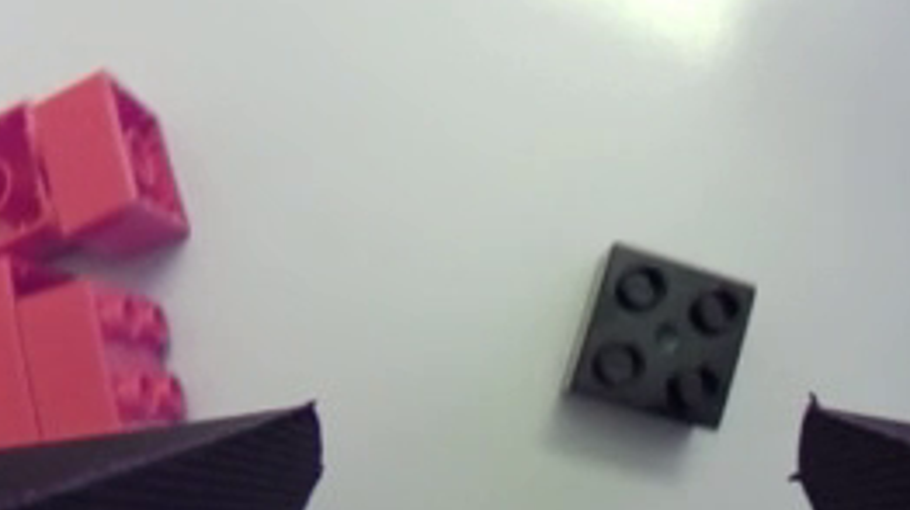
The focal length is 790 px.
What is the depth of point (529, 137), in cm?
17.9
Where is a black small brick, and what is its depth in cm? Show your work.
Pixel: (665, 334)
Endpoints: (589, 318), (736, 360)
Size in pixels = √((736 − 589)² + (360 − 318)²) = 153 px
Actual size ≈ 3.1 cm
Depth = focal length × actual size ÷ size in pixels = 790 × 3.1 ÷ 153 = 16.0 cm
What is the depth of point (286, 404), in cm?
16.3
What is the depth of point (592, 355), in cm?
15.1
